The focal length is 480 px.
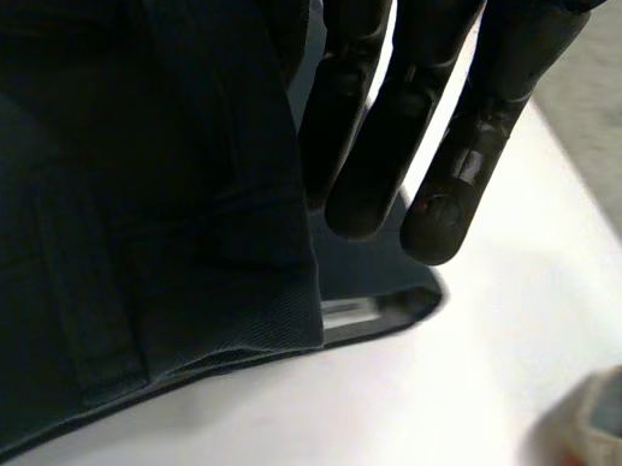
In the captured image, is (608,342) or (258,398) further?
(608,342)

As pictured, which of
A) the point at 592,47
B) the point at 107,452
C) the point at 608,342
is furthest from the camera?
the point at 592,47

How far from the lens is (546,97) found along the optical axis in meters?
0.65

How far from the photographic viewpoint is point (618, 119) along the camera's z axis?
0.60 m

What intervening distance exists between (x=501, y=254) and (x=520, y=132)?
0.23 m

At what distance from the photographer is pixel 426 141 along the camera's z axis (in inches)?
16.02

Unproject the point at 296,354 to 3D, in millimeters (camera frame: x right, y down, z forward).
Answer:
(-7, 59, 228)

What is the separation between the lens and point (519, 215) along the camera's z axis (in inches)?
17.95

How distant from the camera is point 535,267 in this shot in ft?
1.40

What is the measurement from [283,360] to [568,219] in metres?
0.43

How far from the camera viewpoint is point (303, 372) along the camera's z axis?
22.6 cm

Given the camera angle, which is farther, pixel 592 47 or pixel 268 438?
pixel 592 47

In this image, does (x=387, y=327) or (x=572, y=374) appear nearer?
(x=387, y=327)

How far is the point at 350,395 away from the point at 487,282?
0.577 feet

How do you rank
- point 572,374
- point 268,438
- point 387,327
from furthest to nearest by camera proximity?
point 572,374, point 387,327, point 268,438

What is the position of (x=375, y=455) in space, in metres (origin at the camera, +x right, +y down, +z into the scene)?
(0.032, 0.109, 0.229)

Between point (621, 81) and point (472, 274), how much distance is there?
0.41 m

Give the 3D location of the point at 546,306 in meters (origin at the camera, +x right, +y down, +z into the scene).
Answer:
(0.198, 0.063, 0.406)

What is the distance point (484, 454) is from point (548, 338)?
145 mm

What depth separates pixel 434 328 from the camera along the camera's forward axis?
30.1cm

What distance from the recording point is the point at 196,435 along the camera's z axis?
0.18 meters

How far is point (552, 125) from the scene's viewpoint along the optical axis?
65.4cm

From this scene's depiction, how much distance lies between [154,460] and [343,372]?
0.343ft
